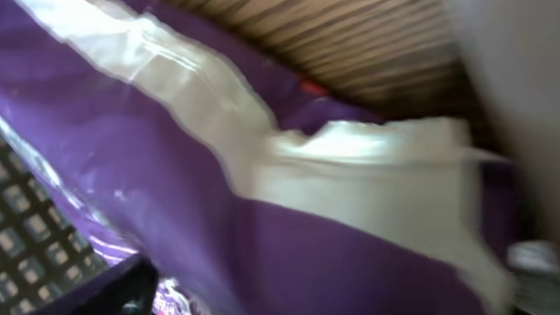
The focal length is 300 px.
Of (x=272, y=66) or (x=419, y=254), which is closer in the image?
(x=419, y=254)

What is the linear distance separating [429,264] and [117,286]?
0.239 feet

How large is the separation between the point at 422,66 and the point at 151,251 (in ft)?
0.27

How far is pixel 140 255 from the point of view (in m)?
0.09

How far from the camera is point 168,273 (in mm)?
79

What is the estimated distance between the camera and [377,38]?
0.07 m

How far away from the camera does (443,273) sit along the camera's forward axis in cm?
6.2

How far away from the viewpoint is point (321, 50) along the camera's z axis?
85 mm

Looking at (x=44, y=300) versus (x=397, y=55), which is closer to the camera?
(x=397, y=55)

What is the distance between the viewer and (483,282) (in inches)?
2.38

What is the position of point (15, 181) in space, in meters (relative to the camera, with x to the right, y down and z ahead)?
(-0.278, 0.025, 0.306)

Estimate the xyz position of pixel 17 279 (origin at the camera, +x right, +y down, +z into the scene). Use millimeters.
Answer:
(-259, 120, 288)

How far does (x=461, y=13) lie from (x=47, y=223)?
0.40 metres

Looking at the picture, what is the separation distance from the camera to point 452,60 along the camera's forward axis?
6.6 cm

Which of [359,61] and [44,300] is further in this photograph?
[44,300]

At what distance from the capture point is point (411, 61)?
2.78 inches

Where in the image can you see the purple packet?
[263,222]

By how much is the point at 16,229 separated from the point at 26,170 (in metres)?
0.06
